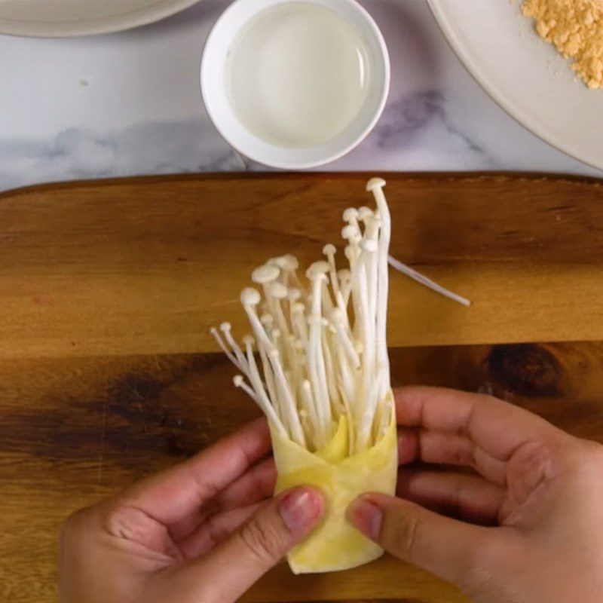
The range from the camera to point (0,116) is 523 millimeters.
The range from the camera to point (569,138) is 497 millimeters.
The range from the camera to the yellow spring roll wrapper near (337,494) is 469 millimeters.
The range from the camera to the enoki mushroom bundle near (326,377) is 476 millimeters.
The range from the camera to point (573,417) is 508 millimeters.
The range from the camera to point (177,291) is 512 millimeters.
